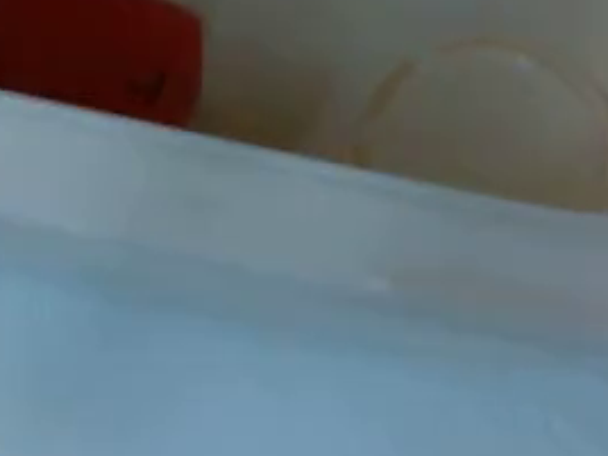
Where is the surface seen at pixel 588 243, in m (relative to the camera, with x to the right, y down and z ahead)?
(0.046, 0.003, 0.228)

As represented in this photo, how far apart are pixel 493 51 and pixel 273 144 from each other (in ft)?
0.21

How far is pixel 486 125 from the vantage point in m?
0.37

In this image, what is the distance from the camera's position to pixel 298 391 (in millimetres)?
351

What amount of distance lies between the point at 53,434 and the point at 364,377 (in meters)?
0.08

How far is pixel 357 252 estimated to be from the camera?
0.23m

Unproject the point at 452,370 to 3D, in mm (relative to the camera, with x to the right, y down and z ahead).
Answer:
(38, 36, 355)

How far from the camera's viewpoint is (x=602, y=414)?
357mm

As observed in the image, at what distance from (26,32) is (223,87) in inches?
2.90

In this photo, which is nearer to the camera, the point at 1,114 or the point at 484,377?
the point at 1,114

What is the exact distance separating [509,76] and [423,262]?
162mm

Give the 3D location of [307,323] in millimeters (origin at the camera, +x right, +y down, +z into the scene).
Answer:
(1, 24, 343)

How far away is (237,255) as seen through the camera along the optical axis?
0.22m

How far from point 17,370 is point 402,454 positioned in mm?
100

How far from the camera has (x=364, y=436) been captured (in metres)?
0.35

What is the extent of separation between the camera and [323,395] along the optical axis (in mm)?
351

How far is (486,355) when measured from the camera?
1.160 feet

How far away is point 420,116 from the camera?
0.37 m
